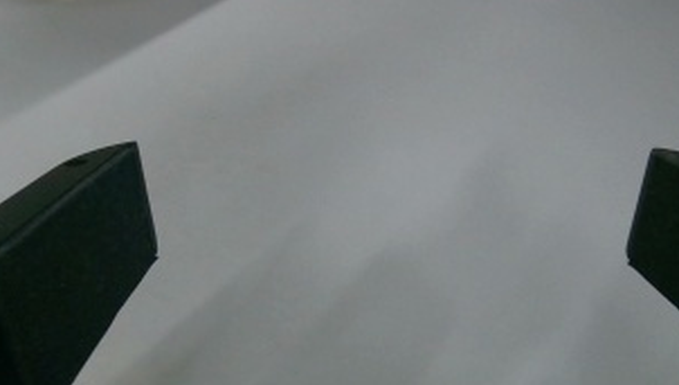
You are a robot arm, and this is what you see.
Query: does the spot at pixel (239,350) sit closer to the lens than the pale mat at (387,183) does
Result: yes
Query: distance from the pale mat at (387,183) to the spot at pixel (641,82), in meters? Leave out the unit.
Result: 0.105
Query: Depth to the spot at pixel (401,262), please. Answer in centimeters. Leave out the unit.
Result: 13.5
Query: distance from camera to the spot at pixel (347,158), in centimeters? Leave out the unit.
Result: 14.9
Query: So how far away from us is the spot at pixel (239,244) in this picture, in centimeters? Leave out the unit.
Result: 13.5
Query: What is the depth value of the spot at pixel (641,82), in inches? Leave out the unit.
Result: 6.7
